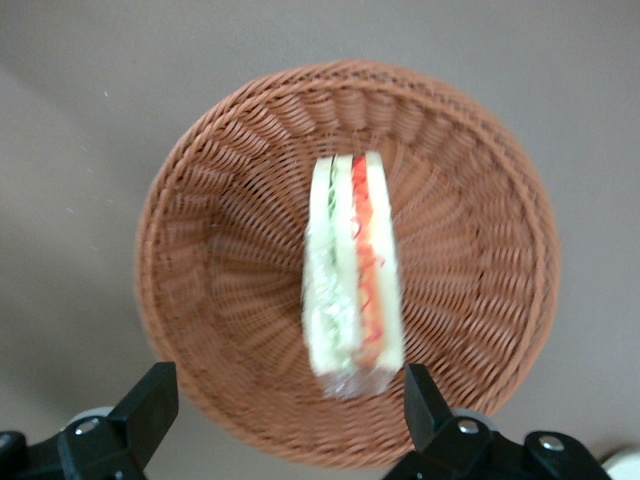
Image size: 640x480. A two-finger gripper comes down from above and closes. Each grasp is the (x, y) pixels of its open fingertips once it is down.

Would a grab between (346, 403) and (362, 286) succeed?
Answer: No

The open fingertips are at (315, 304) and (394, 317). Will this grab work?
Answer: No

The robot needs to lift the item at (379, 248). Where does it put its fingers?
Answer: [[279, 299], [428, 321]]

